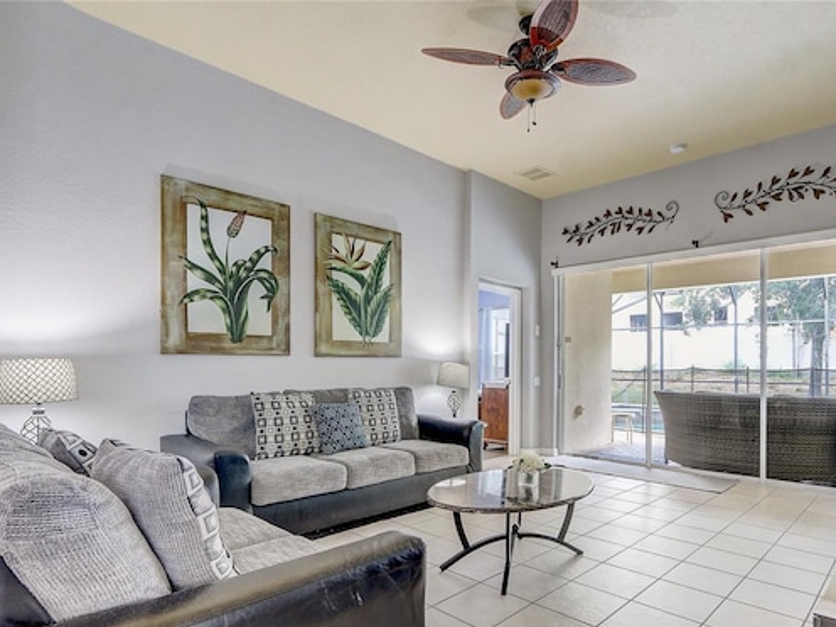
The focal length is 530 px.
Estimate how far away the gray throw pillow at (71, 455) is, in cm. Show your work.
Edges: (41, 431), (92, 464)
Real size ~ 21.4 cm
Size in the image = sqrt((92 - 41)**2 + (464 - 431)**2) = 61 px
Depth = focal length * real size / size in the image = 530 * 21.4 / 61 = 185.9 cm
